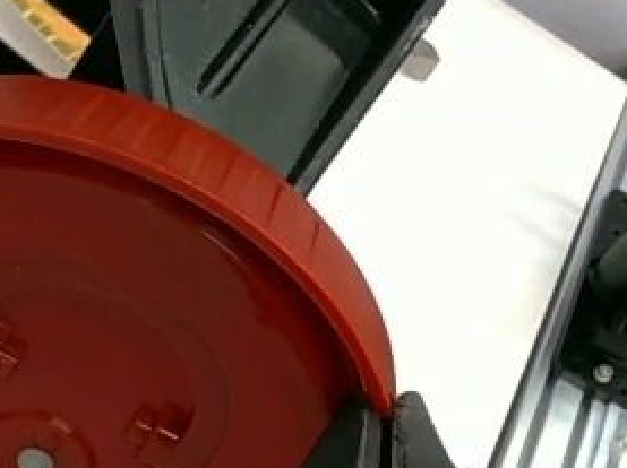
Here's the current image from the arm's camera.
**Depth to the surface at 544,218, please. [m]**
0.698 m

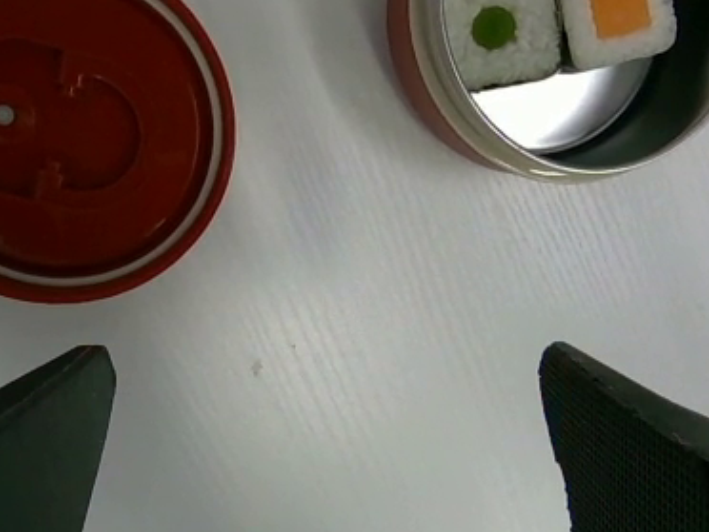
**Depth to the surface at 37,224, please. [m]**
0.247 m

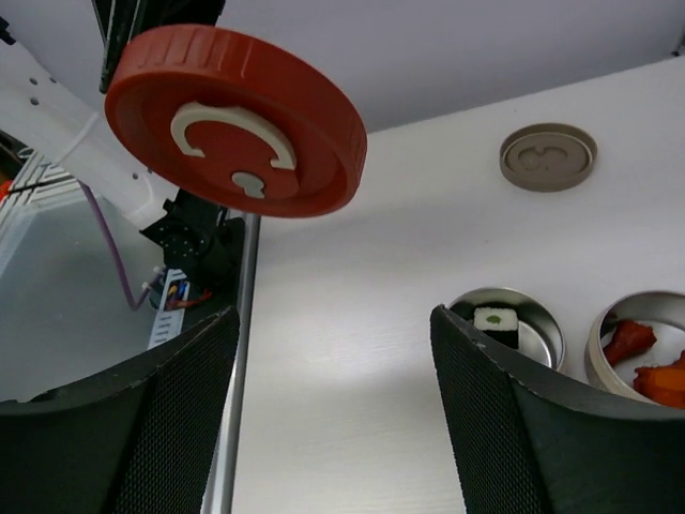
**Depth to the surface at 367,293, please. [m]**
0.504 m

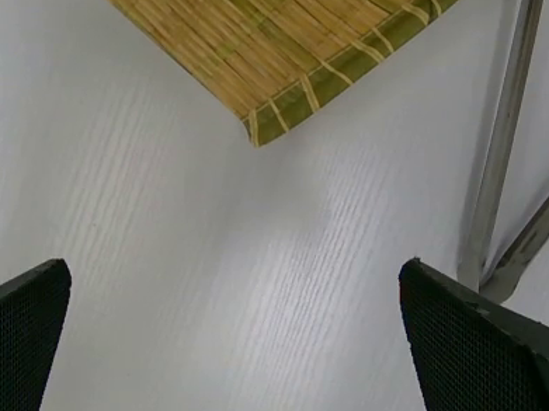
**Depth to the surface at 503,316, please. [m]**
0.108 m

